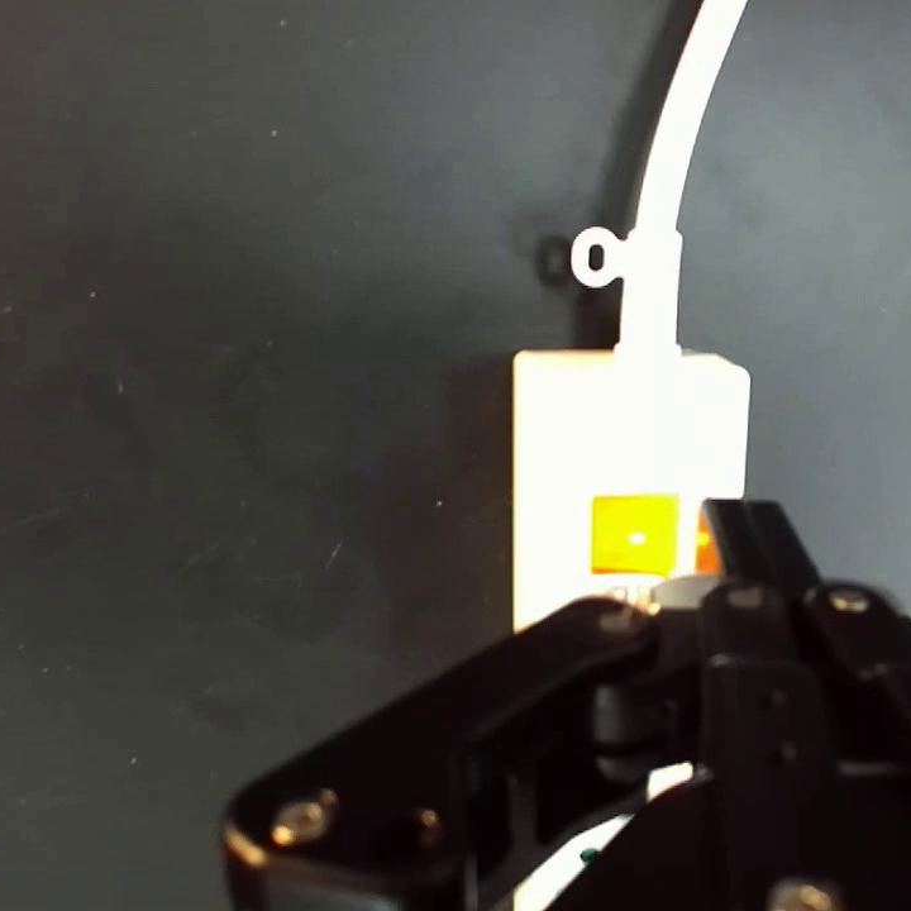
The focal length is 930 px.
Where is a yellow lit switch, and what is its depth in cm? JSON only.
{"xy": [635, 534], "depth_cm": 21.0}
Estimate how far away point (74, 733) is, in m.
0.241
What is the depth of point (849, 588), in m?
0.131
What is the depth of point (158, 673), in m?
0.242
